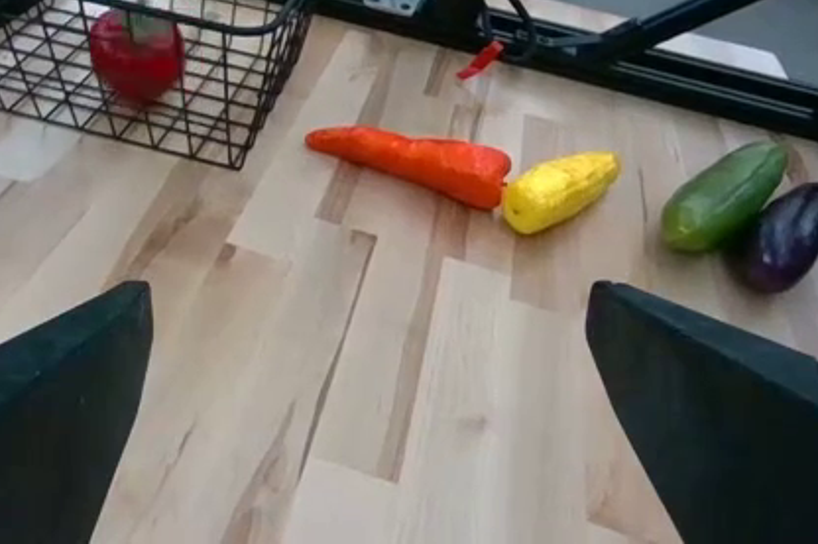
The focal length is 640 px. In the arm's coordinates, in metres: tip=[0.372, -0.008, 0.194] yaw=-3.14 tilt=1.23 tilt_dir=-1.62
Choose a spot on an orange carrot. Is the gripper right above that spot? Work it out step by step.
Orange carrot: at (453, 167)
Spot straight below the gripper: below the image
Offset right in the image ≈ 0.107 m
Offset up in the image ≈ 0.273 m
Image right, in the arm's axes = (cos(yaw), sin(yaw)) = (cos(-3.14), sin(-3.14)) = (-1.000, -0.002)
Image up, in the arm's axes = (-sin(yaw), cos(yaw)) = (0.002, -1.000)
Move = offset right * image right + offset up * image up = 0.107 * (-1.000, -0.002) + 0.273 * (0.002, -1.000) = (-0.106, -0.273) m
New position = tip + move = (0.372, -0.008) + (-0.106, -0.273) = (0.266, -0.281) m
Distance to move = sqrt((-0.106)^2 + (-0.273)^2) = 0.293 m
Lined up (within 0.02 m)? 0.293 >= 0.02, so no
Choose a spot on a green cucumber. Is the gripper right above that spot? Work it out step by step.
Green cucumber: at (714, 207)
Spot straight below the gripper: below the image
Offset right in the image ≈ 0.282 m
Offset up in the image ≈ 0.250 m
Image right, in the arm's axes = (cos(yaw), sin(yaw)) = (cos(-3.14), sin(-3.14)) = (-1.000, -0.002)
Image up, in the arm's axes = (-sin(yaw), cos(yaw)) = (0.002, -1.000)
Move = offset right * image right + offset up * image up = 0.282 * (-1.000, -0.002) + 0.250 * (0.002, -1.000) = (-0.281, -0.251) m
New position = tip + move = (0.372, -0.008) + (-0.281, -0.251) = (0.091, -0.259) m
Distance to move = sqrt((-0.281)^2 + (-0.251)^2) = 0.377 m
Lined up (within 0.02 m)? 0.377 >= 0.02, so no
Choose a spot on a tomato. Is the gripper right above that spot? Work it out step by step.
Tomato: at (134, 42)
Spot straight below the gripper: below the image
Offset right in the image ≈ -0.118 m
Offset up in the image ≈ 0.338 m
Image right, in the arm's axes = (cos(yaw), sin(yaw)) = (cos(-3.14), sin(-3.14)) = (-1.000, -0.002)
Image up, in the arm's axes = (-sin(yaw), cos(yaw)) = (0.002, -1.000)
Move = offset right * image right + offset up * image up = -0.118 * (-1.000, -0.002) + 0.338 * (0.002, -1.000) = (0.119, -0.338) m
New position = tip + move = (0.372, -0.008) + (0.119, -0.338) = (0.491, -0.346) m
Distance to move = sqrt(0.119^2 + (-0.338)^2) = 0.358 m
Lined up (within 0.02 m)? 0.358 >= 0.02, so no
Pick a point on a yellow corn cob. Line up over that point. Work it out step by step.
Yellow corn cob: at (567, 181)
Spot straight below the gripper: below the image
Offset right in the image ≈ 0.180 m
Offset up in the image ≈ 0.259 m
Image right, in the arm's axes = (cos(yaw), sin(yaw)) = (cos(-3.14), sin(-3.14)) = (-1.000, -0.002)
Image up, in the arm's axes = (-sin(yaw), cos(yaw)) = (0.002, -1.000)
Move = offset right * image right + offset up * image up = 0.180 * (-1.000, -0.002) + 0.259 * (0.002, -1.000) = (-0.179, -0.259) m
New position = tip + move = (0.372, -0.008) + (-0.179, -0.259) = (0.193, -0.267) m
Distance to move = sqrt((-0.179)^2 + (-0.259)^2) = 0.315 m
Lined up already (within 0.02 m)? 0.315 >= 0.02, so no
